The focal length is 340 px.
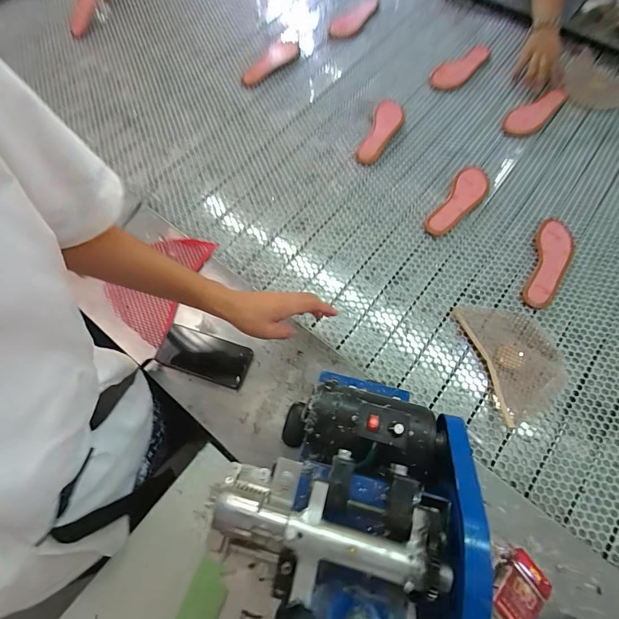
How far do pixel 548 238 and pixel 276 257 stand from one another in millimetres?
588

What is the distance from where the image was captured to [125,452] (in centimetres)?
46.7

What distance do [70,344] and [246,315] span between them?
19.4 centimetres

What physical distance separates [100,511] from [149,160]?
75.0 cm

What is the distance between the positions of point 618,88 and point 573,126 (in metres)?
0.180

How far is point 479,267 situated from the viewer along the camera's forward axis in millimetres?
730

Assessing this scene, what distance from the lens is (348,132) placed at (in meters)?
0.873

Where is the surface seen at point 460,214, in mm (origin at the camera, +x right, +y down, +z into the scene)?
(338, -213, 771)

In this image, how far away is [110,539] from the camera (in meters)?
0.461

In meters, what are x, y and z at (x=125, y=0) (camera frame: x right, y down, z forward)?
(-0.643, -1.081, 1.205)

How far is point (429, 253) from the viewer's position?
29.19 inches

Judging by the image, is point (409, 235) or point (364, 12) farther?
point (364, 12)

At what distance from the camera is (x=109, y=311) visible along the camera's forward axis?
64.5cm

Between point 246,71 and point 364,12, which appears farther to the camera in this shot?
point 364,12

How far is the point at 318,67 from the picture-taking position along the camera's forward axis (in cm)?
96.9

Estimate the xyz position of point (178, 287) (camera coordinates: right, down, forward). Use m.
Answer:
(-0.167, -0.028, 0.439)

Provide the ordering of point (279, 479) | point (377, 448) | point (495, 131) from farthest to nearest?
point (495, 131) > point (377, 448) > point (279, 479)

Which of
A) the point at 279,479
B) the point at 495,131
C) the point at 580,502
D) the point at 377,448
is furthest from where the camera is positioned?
the point at 495,131

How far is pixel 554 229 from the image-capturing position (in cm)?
74.9

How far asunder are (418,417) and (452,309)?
1.050 feet

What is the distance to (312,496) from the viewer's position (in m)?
0.346

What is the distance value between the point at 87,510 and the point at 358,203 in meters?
0.727

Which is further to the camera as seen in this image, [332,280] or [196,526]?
[332,280]
